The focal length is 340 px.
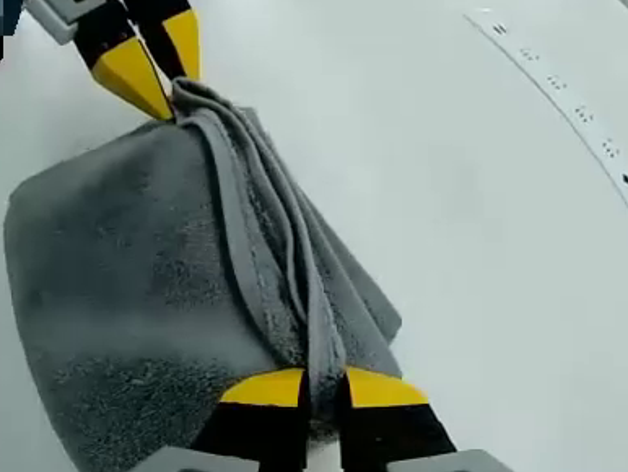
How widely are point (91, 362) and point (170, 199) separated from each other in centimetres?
8.5

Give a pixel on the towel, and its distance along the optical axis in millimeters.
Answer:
(152, 295), 137 millimeters

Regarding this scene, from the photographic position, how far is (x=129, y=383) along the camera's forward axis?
119mm

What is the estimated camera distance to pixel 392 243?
0.614 ft

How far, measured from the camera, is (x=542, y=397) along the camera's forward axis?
15.0 centimetres

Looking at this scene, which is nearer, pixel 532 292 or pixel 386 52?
pixel 532 292

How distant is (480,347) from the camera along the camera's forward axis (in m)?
0.16

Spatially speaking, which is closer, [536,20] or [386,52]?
[386,52]

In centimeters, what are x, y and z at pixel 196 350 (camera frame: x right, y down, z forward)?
(-4.7, 4.7, 12.8)

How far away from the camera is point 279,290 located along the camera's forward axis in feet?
0.45

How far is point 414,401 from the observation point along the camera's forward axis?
84mm

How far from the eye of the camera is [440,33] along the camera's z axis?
0.27 m

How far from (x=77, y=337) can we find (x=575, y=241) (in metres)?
0.30

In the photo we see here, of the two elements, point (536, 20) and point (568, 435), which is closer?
point (568, 435)

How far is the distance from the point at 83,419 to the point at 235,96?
8.79 inches

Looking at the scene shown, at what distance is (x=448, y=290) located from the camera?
17.6 centimetres

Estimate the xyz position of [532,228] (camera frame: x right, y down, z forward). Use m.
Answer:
(0.141, -0.003, 0.190)

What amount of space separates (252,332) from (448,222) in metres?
0.13
